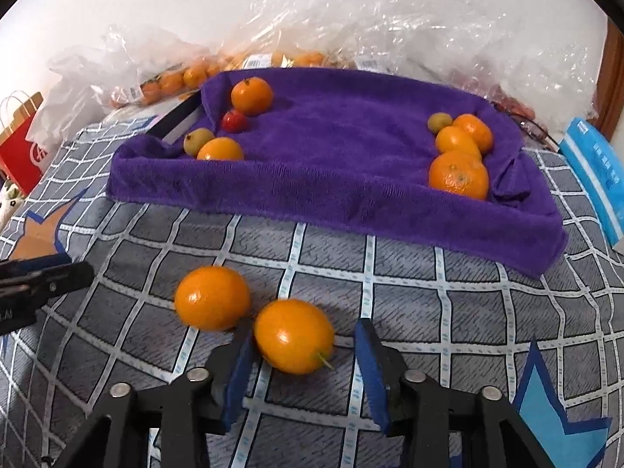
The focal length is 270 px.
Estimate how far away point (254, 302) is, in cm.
13.4
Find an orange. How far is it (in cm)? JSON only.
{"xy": [294, 335], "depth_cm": 10.0}
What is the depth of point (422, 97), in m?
0.23
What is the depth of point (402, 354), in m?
0.12
